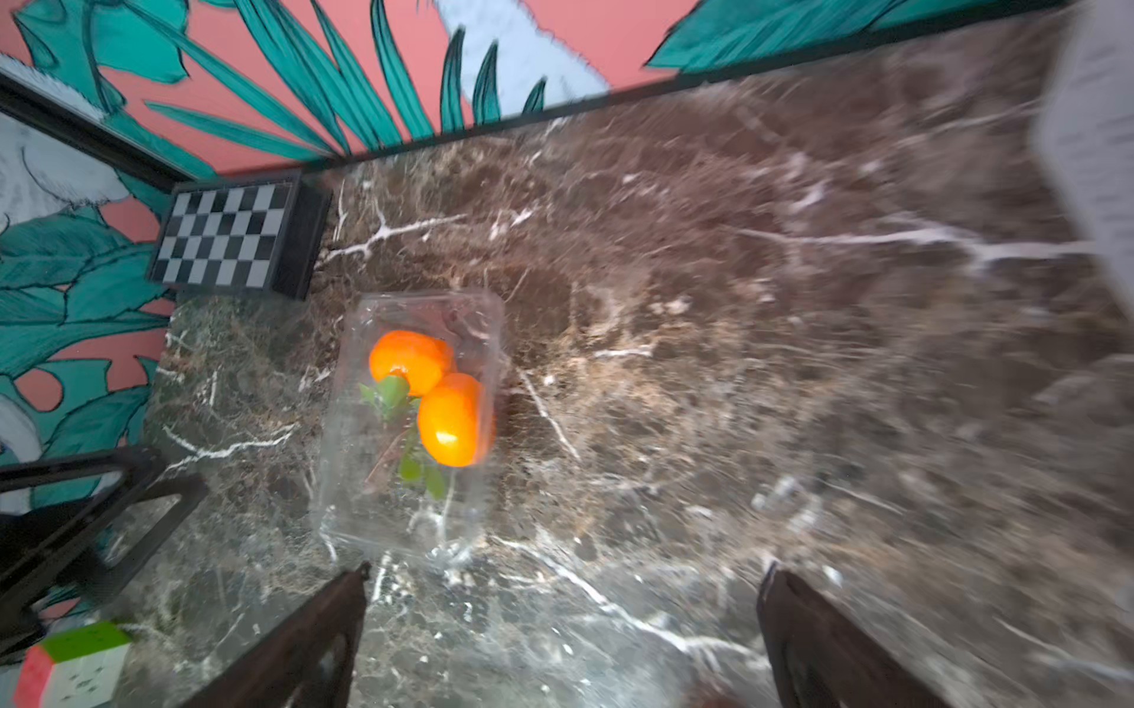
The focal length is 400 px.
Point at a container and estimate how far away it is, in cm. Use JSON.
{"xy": [380, 507], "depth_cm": 34.7}
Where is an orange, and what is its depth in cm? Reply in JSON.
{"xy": [446, 416], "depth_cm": 27.7}
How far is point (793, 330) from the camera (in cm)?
25.9
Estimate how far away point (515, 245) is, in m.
0.35
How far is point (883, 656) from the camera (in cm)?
6.8
